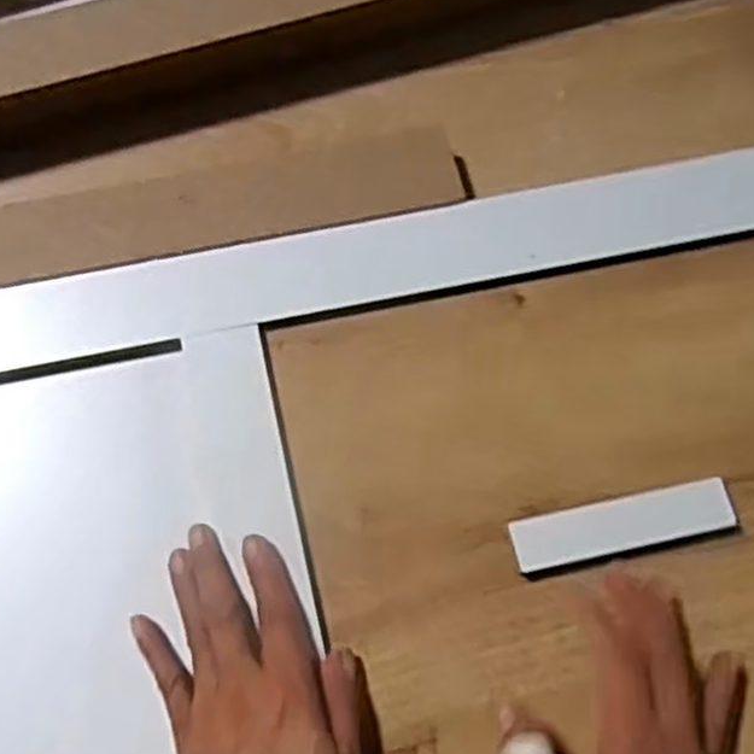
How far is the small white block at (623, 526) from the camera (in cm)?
48.9
